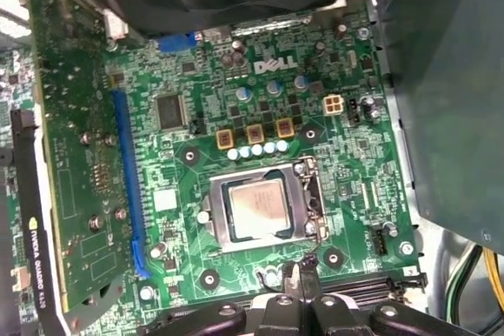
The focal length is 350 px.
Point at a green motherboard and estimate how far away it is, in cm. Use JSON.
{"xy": [238, 157], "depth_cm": 20.7}
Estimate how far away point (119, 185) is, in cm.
19.3
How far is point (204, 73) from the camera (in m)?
0.216
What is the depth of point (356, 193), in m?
0.208
